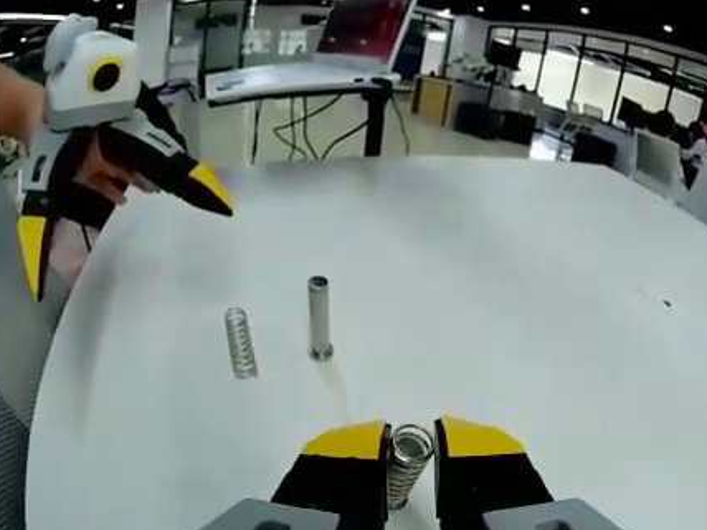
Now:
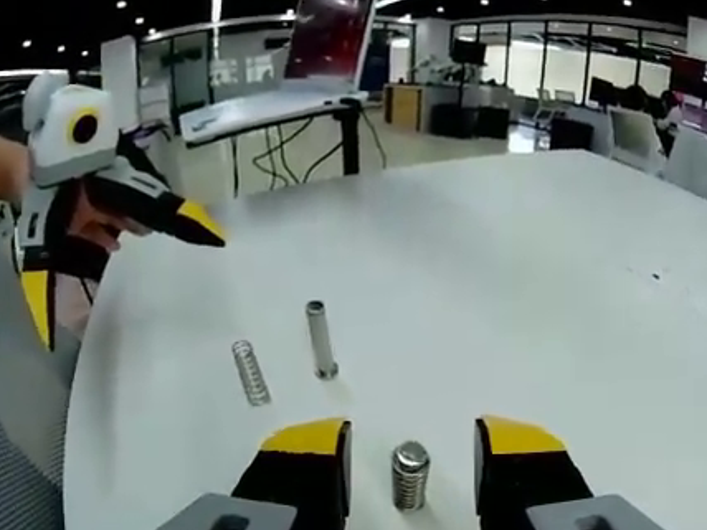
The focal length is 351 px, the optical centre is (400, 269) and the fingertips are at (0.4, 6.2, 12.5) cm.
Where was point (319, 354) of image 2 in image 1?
[316, 332]
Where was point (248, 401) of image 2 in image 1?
[234, 372]
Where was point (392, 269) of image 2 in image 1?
[401, 255]
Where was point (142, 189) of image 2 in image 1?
[157, 146]
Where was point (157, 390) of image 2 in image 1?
[142, 349]
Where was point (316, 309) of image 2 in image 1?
[319, 285]
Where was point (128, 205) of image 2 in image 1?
[139, 160]
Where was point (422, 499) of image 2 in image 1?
[405, 497]
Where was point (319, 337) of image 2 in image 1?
[318, 315]
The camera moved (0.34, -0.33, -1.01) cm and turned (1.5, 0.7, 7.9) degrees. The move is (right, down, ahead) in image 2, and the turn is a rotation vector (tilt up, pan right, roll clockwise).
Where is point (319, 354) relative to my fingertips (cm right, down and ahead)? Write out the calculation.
Same point in image 1: (316, 332)
Lens distortion: small
Corrected for the turn = (316, 332) rotated by (-1.5, -0.7, -7.9) degrees = (321, 353)
Parallax in x = 321 - 319 = 2 px, too small to triangulate
Depth ≈ 21.9 cm
Right of the camera ≈ -5.3 cm
Down from the camera ≈ 5.5 cm
From the fingertips = (right, down, depth) - fingertips = (-5.3, 5.5, 21.9) - (0.4, 6.2, 12.5) = (-5.7, -0.7, 9.4) cm
Between the fingers? no
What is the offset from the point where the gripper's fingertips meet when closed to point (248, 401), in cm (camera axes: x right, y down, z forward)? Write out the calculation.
Same point in image 1: (234, 372)
Lens distortion: too large to triangulate
Depth ≈ 20.5 cm
Right of the camera ≈ -10.1 cm
Down from the camera ≈ 8.8 cm
From the fingertips = (right, down, depth) - fingertips = (-10.1, 8.8, 20.5) - (0.4, 6.2, 12.5) = (-10.5, 2.6, 8.0) cm
Between the fingers? no
